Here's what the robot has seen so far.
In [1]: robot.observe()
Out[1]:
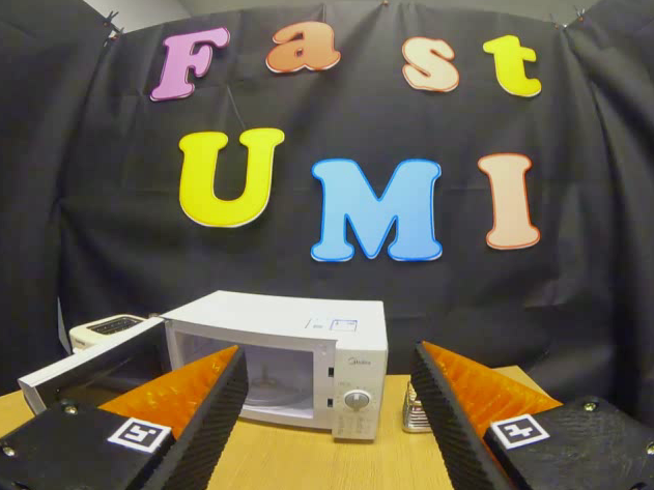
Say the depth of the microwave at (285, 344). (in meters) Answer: 0.519 meters
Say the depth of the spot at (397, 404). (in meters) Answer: 0.634 meters
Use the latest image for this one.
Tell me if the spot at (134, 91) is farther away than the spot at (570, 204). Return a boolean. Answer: true
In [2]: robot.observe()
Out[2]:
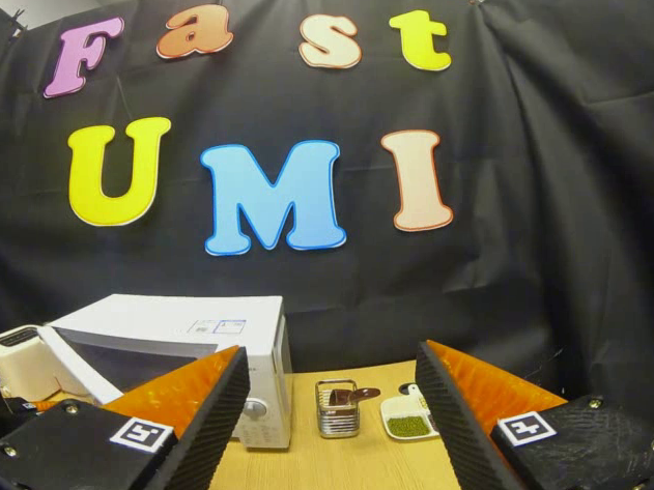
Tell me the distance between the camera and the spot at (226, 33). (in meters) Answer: 0.749 meters
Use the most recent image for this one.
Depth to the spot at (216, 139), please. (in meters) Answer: 0.765 meters
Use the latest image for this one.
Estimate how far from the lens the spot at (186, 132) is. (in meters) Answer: 0.751 meters
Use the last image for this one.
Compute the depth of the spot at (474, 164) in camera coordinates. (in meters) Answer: 0.848 meters
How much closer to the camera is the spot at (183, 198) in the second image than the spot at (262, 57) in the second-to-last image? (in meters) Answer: 0.131 meters
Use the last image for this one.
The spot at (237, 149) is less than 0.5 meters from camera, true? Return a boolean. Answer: false
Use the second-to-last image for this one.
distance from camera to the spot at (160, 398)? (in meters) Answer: 0.100 meters
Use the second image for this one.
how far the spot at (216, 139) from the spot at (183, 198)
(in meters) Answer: 0.189 meters
